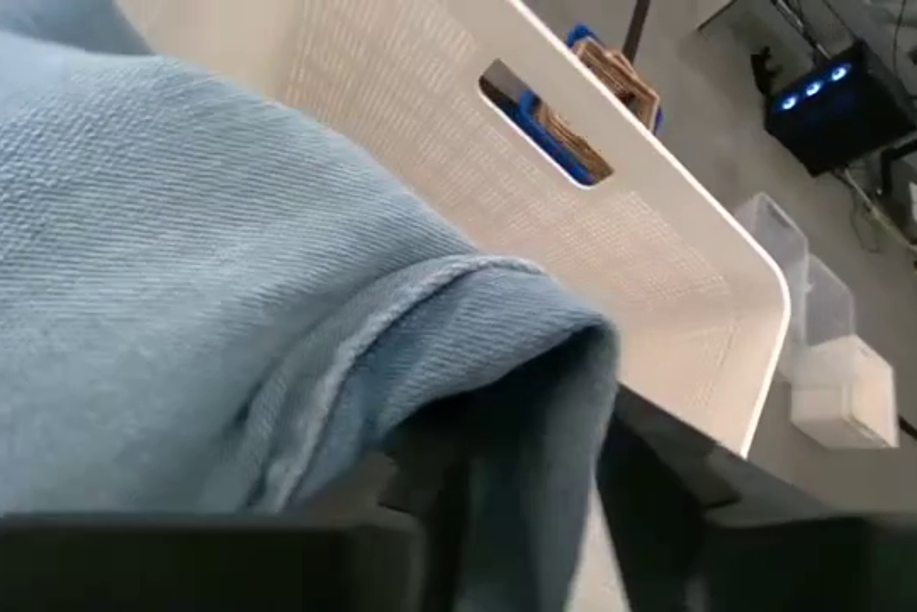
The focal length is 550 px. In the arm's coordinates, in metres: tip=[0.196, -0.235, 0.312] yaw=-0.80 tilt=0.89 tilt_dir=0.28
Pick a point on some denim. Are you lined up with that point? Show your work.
Denim: at (506, 368)
Spot straight below the gripper: (525, 404)
Offset right in the picture ≈ -0.018 m
Offset up in the picture ≈ -0.002 m
Picture right, in the arm's axes = (cos(yaw), sin(yaw)) = (cos(-0.80), sin(-0.80)) = (0.697, -0.717)
Picture up, in the arm's axes = (-sin(yaw), cos(yaw)) = (0.717, 0.697)
Move = offset right * picture right + offset up * picture up = -0.018 * (0.697, -0.717) + (-0.002) * (0.717, 0.697) = (-0.014, 0.012) m
Goal = tip + move = (0.196, -0.235) + (-0.014, 0.012) = (0.182, -0.223) m
Length of the move = sqrt((-0.014)^2 + 0.012^2) = 0.018 m
Lined up (within 0.02 m)? 0.018 < 0.02, so yes
